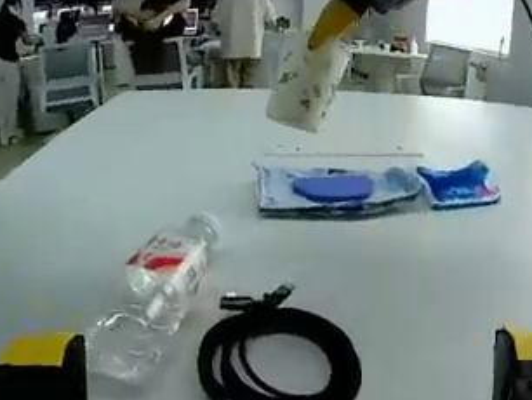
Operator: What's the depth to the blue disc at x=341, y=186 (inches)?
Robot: 18.6 inches.
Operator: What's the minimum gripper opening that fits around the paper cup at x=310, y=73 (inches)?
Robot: 2.0 inches.
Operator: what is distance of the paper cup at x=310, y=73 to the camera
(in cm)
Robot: 30.6 centimetres.
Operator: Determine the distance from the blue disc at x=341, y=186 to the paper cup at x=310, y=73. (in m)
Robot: 0.201 metres.
